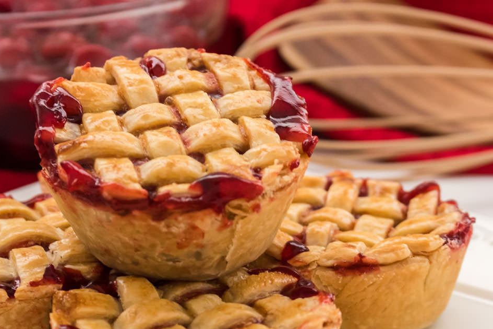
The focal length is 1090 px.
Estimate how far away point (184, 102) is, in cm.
31.0
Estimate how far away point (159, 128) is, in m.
0.30
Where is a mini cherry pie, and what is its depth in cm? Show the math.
Location: (171, 161)
Edge pixels: (39, 150), (304, 168)
Span in the image = √((304 - 39)² + (168 - 150)²) = 266 px
Actual span ≈ 7.2 cm
Depth = focal length × actual span / span in the image = 1090 × 7.2 / 266 = 29.5 cm
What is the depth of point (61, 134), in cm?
30.0
